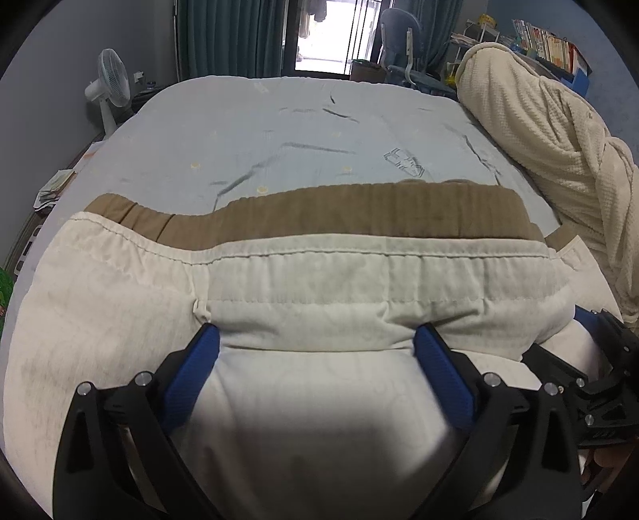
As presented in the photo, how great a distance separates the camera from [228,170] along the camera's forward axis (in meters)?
0.28

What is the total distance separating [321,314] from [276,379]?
1.35 inches

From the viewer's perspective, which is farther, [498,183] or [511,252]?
[498,183]

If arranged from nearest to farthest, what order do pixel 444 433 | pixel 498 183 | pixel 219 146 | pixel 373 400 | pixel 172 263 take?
1. pixel 444 433
2. pixel 373 400
3. pixel 172 263
4. pixel 219 146
5. pixel 498 183

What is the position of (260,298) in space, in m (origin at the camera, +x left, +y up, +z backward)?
(0.024, -0.016, -0.102)

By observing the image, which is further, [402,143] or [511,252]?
[402,143]

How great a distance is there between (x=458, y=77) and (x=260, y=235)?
958 millimetres

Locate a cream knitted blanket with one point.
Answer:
[551, 131]

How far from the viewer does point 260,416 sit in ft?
0.27

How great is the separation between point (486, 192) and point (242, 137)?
352 millimetres

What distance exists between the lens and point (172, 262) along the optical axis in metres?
0.11

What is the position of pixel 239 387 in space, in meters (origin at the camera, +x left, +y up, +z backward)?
(0.034, -0.053, -0.091)

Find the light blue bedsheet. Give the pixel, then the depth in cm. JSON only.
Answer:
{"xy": [304, 131], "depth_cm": 37.0}

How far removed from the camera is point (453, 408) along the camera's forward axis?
6.4 cm

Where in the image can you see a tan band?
(360,211)

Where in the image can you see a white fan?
[109, 87]

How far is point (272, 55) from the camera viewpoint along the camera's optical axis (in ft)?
4.71

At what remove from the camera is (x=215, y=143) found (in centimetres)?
32.1

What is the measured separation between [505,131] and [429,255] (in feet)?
2.36

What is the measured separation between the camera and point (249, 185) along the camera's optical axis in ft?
0.88

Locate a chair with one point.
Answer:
(398, 45)

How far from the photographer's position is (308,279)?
99 millimetres

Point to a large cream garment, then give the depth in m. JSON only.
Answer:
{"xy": [304, 281], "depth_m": 0.100}
